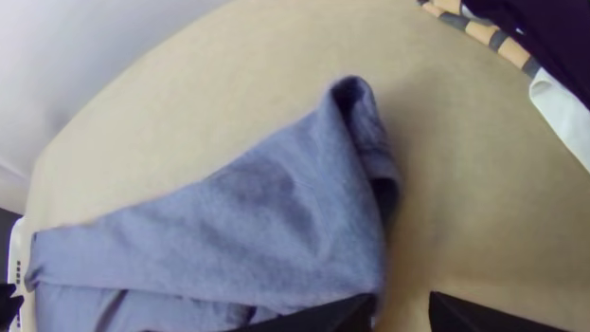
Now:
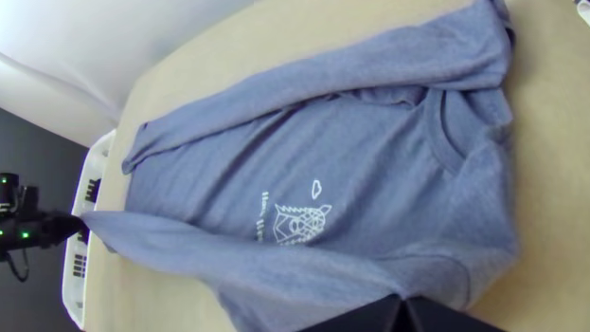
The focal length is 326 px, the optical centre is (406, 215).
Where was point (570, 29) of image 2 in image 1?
[513, 139]
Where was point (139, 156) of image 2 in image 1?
[34, 278]
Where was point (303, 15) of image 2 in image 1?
[139, 113]
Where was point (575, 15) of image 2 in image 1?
[523, 103]
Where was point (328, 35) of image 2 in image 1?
[154, 156]
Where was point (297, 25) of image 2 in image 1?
[133, 130]
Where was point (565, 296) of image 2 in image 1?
out of view
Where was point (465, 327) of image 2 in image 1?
on the gripper
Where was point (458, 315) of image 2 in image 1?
on the gripper
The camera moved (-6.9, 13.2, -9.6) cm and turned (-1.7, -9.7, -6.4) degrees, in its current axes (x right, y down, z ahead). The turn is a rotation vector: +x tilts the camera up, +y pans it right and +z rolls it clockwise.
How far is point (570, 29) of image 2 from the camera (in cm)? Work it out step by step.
In image 1: (513, 139)
Lens distortion: too large to triangulate
Estimated depth ≈ 22.8 cm
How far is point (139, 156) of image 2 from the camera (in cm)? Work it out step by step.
In image 1: (34, 278)
Lens distortion: too large to triangulate
Estimated depth ≈ 43.0 cm
